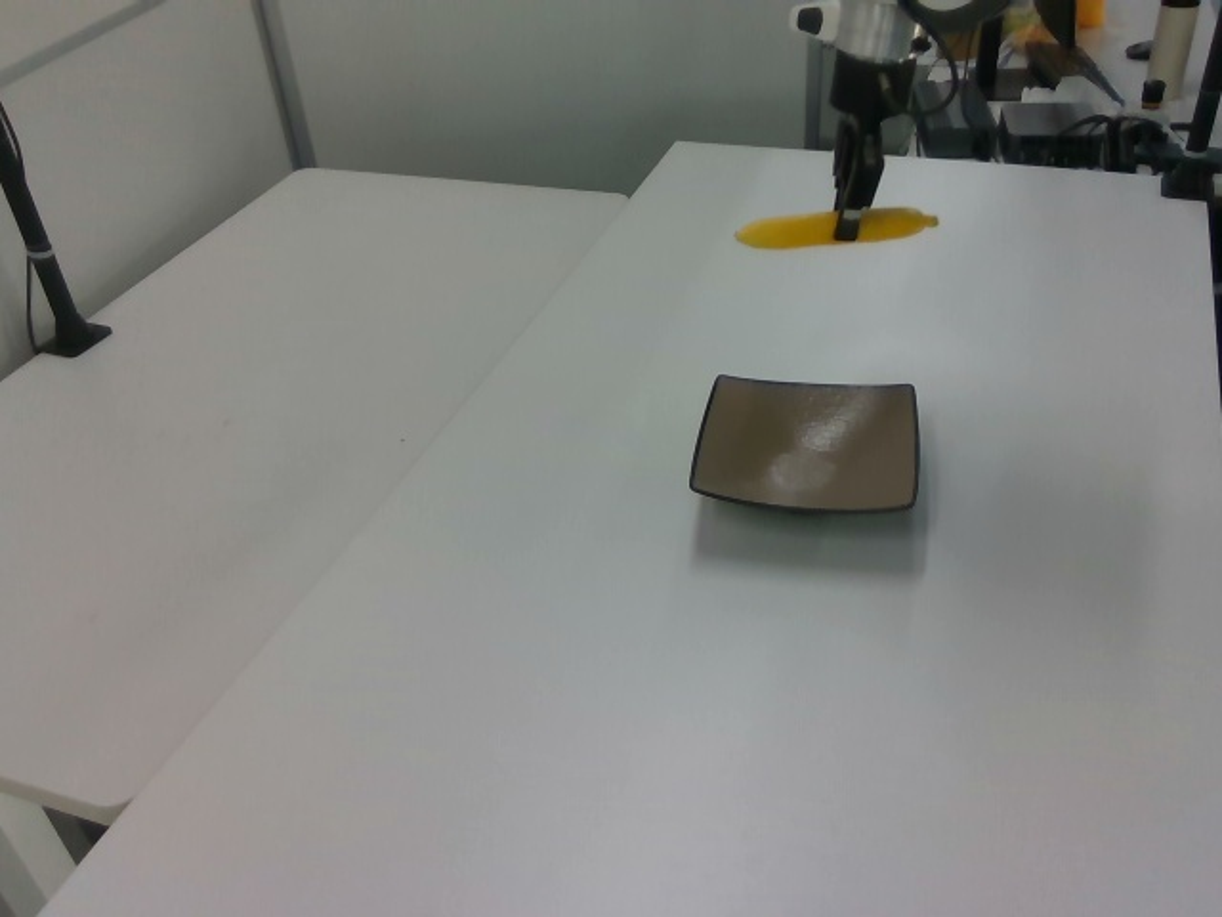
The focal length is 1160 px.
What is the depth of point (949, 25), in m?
0.934
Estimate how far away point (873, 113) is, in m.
1.092
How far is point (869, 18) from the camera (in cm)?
104.1
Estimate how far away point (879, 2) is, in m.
1.041
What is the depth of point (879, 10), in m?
1.034
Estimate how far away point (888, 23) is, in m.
1.039
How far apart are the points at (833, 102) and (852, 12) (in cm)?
8.8
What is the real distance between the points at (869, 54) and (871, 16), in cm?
3.3
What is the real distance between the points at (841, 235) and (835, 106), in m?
0.132
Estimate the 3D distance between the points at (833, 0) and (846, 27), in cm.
3.6
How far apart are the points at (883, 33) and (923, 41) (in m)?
0.042
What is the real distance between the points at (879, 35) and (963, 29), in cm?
12.4
